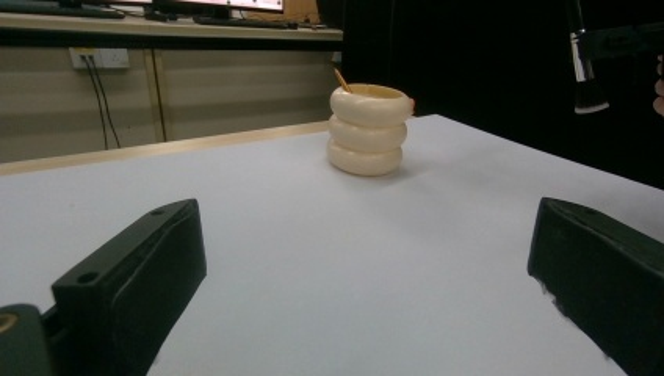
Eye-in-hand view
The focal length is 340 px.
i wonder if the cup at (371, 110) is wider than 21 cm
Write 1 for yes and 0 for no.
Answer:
0
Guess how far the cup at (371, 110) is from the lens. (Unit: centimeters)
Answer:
The camera is separated from the cup at (371, 110) by 39.2 cm.
